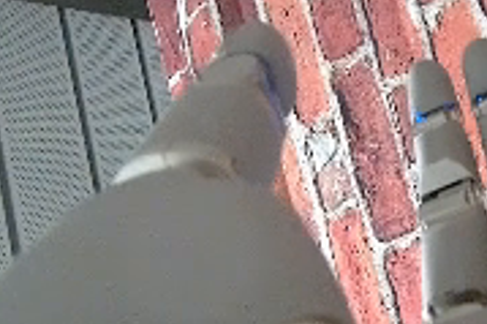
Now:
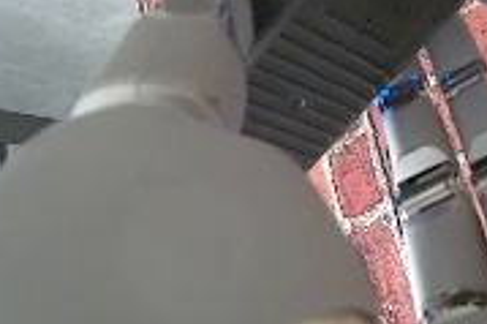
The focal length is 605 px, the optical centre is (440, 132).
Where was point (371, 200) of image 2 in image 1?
[352, 42]
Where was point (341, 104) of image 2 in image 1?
moved
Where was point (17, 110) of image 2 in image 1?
out of view
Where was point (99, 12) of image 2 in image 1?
out of view
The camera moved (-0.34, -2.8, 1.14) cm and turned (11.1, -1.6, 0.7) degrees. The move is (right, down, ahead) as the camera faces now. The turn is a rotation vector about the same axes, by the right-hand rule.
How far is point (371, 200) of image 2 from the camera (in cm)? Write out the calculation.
Same point in image 1: (352, 42)
Lens distortion: small, but non-square pixels can throw off triangulation
Depth by eye ~ 68.9 cm
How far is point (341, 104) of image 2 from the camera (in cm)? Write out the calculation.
Same point in image 1: it moved, so can't triangulate
Depth by eye ~ 15.5 cm
